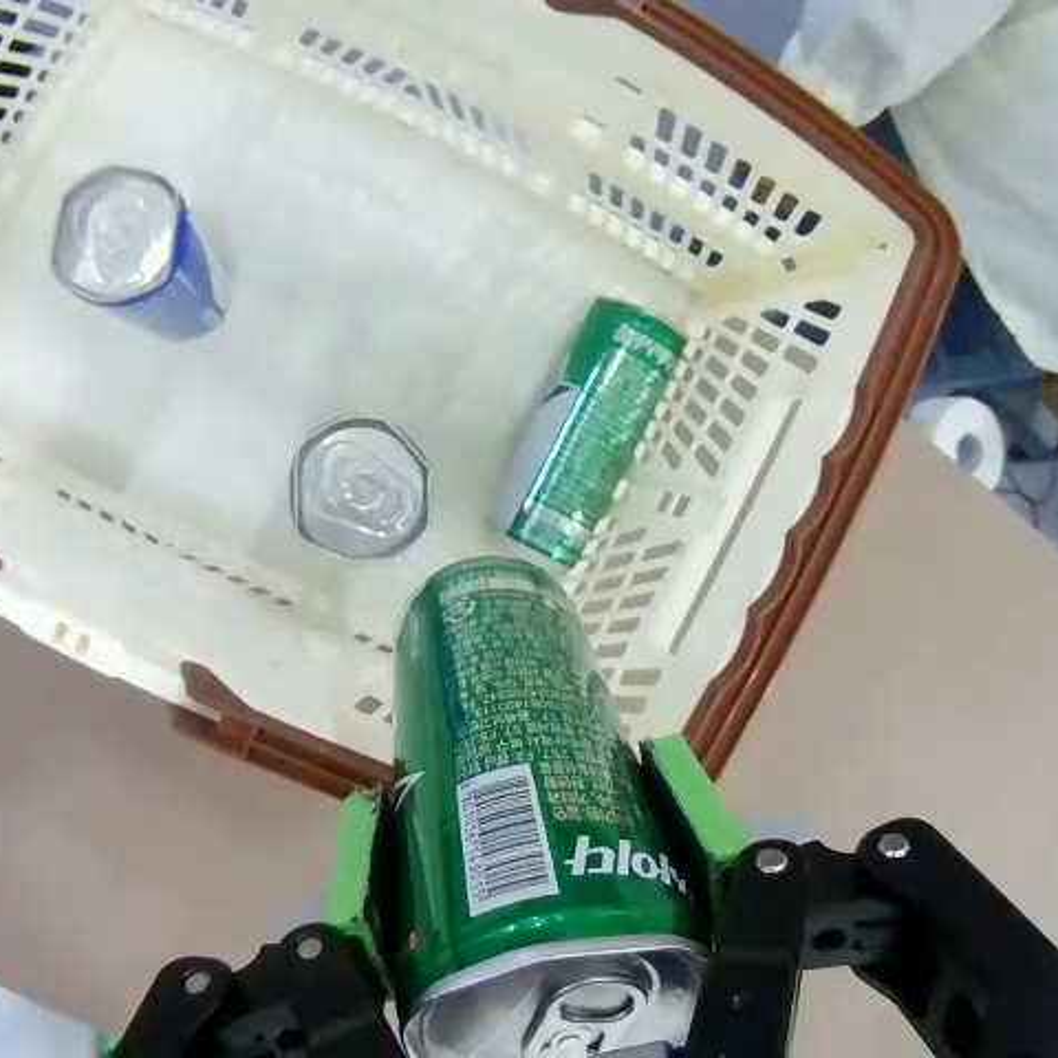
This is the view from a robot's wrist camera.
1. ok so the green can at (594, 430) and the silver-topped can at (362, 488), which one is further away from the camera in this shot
green can
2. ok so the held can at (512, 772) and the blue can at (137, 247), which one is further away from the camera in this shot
blue can
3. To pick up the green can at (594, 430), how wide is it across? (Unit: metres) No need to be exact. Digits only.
0.05
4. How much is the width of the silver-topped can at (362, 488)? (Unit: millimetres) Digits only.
51
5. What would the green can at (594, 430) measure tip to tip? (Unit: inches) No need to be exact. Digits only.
5
